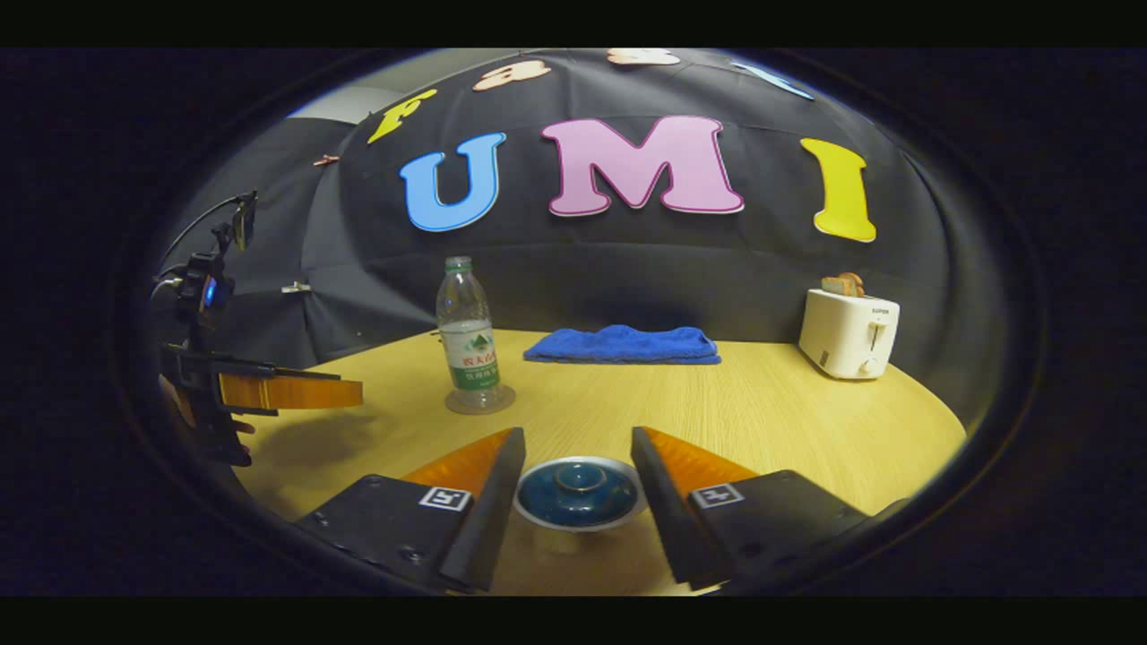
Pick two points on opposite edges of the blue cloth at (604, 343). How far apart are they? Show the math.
Real size: about 35.2 cm
Opposite edges: (537, 343), (714, 345)
Size in the image = sqrt((714 - 537)^2 + (345 - 343)^2) = 177 px
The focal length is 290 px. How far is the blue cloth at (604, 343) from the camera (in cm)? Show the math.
Distance from the camera = focal length * real size / size in the image = 290 * 35.2 / 177 = 57.7 cm
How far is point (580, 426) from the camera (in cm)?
31.8
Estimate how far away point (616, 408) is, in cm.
35.8
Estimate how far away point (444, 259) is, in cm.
69.3
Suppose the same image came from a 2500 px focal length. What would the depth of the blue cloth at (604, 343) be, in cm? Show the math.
Distance from the camera = focal length * real size / size in the image = 2500 * 35.2 / 177 = 497.2 cm
